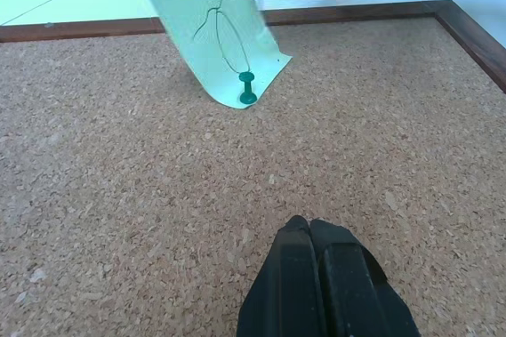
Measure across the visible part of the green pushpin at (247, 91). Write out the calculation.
Actual size: about 1.4 cm
Opposite edges: (247, 71), (248, 104)
Size in the image = sqrt((248 - 247)^2 + (104 - 71)^2) = 33 px
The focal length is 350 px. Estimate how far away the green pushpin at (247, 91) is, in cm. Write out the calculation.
Distance from the camera = focal length * actual size / size in the image = 350 * 1.4 / 33 = 14.8 cm
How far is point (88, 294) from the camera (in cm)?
9.9
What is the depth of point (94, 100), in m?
0.16
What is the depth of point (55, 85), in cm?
17.1
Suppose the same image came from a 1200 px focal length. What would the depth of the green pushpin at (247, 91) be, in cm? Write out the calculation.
Distance from the camera = focal length * actual size / size in the image = 1200 * 1.4 / 33 = 50.9 cm
